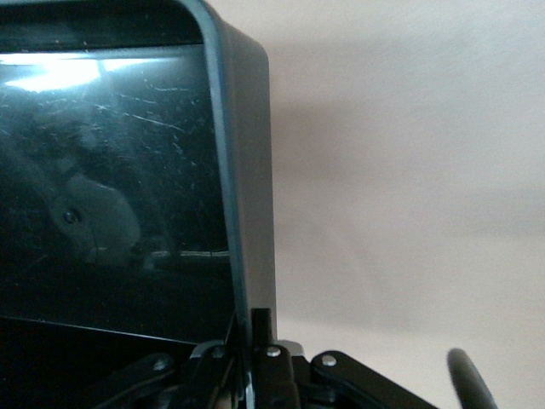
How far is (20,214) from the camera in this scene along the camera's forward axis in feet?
0.881

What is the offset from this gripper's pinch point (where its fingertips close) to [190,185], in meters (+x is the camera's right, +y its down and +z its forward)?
(-0.049, -0.074, 0.071)

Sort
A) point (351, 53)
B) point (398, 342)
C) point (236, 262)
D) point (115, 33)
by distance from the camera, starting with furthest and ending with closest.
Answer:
point (398, 342)
point (351, 53)
point (115, 33)
point (236, 262)

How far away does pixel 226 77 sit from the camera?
8.9 cm

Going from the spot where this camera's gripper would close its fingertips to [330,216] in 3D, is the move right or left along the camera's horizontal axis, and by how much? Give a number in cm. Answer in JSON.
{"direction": "right", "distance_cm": 6.3}

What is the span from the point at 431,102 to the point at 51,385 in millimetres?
350

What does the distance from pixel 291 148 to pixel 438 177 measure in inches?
4.88

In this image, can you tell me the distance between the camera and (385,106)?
0.852 ft

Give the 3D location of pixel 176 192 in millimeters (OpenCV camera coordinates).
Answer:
(-71, -10, 240)

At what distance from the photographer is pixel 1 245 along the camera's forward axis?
0.928 feet

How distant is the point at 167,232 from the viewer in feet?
0.836

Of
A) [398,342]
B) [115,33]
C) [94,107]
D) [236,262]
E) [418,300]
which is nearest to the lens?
[236,262]

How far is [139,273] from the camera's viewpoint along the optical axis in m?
0.273

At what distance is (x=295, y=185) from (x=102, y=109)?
0.538 ft

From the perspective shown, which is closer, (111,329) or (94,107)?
(94,107)

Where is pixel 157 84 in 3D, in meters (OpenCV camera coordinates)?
(-0.074, -0.076, 0.207)

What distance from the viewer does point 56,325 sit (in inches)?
11.32

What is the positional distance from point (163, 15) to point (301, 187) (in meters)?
0.201

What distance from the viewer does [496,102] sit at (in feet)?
0.785

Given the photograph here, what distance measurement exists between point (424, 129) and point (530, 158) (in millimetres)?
80

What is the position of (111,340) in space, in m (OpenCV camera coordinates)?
(-0.134, 0.111, 0.270)

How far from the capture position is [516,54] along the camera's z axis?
22.7 cm

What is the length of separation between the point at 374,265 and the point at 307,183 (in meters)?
0.100

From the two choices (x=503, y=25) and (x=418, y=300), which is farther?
(x=418, y=300)

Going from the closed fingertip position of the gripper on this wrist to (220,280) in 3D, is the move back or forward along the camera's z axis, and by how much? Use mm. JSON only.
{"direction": "forward", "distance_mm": 92}

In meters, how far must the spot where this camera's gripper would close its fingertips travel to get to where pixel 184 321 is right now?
0.123
